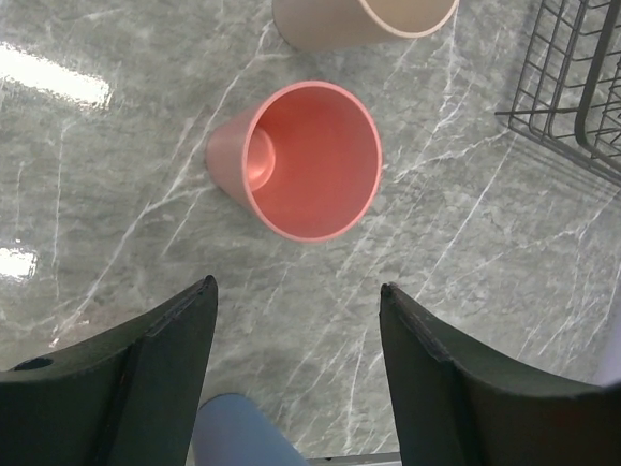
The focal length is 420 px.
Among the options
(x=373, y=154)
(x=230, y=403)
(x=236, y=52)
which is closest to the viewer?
(x=373, y=154)

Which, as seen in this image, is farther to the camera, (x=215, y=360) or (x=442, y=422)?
(x=215, y=360)

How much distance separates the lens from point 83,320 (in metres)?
0.309

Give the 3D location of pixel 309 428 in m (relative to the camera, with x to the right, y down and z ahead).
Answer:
(-0.001, 0.202, 0.427)

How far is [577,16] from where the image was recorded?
0.503m

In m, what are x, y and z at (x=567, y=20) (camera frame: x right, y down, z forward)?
(0.307, -0.253, 0.497)

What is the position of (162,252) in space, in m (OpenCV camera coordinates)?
(-0.115, 0.015, 0.327)

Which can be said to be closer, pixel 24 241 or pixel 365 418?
pixel 24 241

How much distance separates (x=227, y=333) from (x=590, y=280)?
56.9cm

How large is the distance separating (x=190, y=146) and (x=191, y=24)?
87mm

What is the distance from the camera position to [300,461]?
0.948ft

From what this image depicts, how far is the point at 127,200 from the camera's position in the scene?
0.308m

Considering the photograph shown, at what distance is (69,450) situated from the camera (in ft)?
0.208

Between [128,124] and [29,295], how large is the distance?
13.8cm

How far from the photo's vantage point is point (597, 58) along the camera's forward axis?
36.2 centimetres

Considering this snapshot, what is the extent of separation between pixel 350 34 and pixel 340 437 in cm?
39.2

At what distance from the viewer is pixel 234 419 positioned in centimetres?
33.5

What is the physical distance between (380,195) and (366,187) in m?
0.162

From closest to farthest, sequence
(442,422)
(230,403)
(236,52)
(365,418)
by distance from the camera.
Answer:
(442,422)
(236,52)
(230,403)
(365,418)

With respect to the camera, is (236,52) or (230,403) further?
(230,403)

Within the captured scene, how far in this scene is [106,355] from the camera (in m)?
0.080

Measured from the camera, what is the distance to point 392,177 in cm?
41.7

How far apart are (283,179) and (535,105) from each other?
34.7 centimetres
